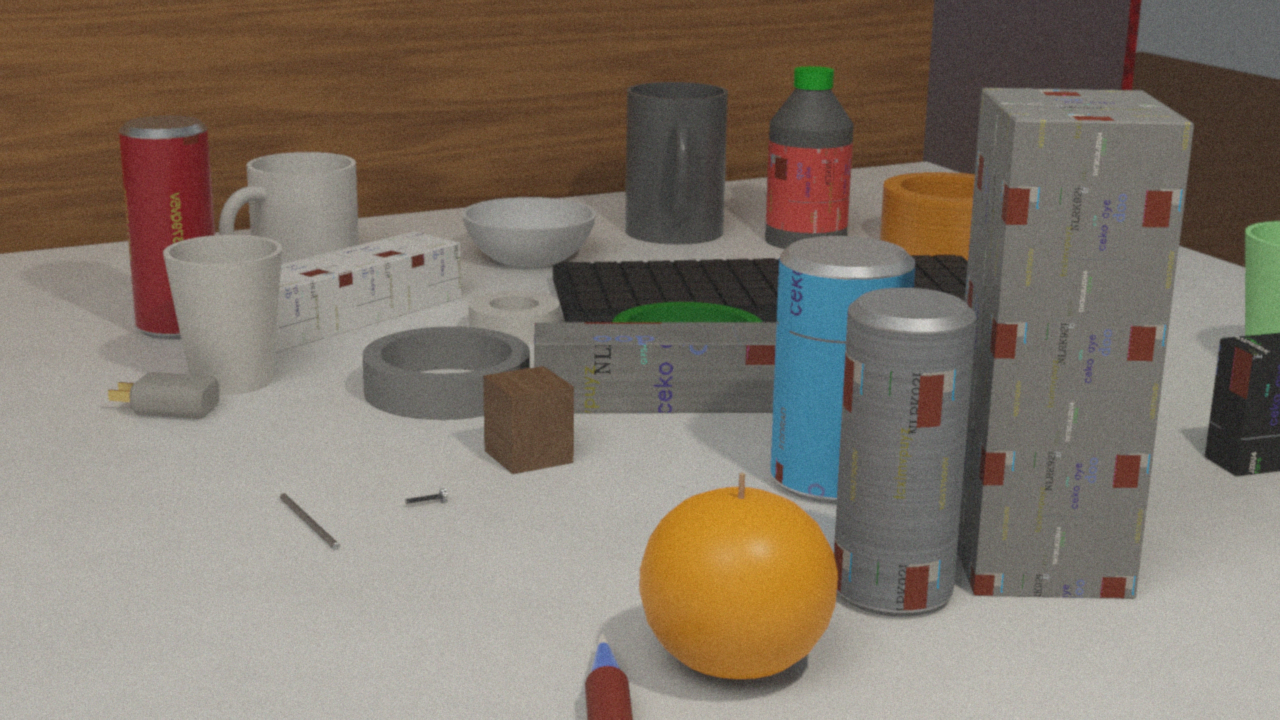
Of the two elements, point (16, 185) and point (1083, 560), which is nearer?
point (1083, 560)

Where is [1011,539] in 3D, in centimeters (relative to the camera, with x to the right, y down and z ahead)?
(16.2, 7.8, 73.8)

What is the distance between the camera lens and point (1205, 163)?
487.7 centimetres

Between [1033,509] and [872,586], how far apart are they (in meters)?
0.079

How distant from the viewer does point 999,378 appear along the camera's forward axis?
2.344 ft

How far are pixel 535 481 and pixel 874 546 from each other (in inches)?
8.33

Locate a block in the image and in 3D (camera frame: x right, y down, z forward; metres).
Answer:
(528, 419), at (-0.057, 0.030, 0.865)

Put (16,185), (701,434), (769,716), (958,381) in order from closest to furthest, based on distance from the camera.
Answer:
(769,716), (958,381), (701,434), (16,185)

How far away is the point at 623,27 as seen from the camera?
1450 millimetres

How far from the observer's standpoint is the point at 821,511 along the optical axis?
0.833 m

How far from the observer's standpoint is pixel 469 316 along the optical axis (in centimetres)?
108.4

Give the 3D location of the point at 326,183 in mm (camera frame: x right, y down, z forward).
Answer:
(-216, -122, 1170)

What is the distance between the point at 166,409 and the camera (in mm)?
933

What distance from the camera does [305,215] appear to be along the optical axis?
1170 mm

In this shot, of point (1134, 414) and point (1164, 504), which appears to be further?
point (1164, 504)

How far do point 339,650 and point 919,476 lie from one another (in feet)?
0.818

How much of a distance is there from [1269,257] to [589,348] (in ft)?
1.304

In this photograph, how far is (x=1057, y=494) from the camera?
0.731m
